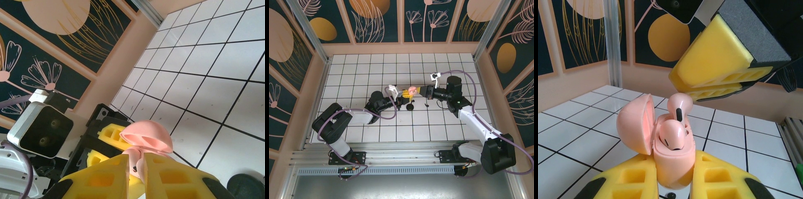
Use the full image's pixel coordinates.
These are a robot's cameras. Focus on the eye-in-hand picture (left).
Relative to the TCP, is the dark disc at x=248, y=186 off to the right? yes
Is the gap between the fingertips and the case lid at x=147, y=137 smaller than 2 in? yes
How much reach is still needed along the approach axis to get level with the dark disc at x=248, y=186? The dark disc at x=248, y=186: 3.3 in.
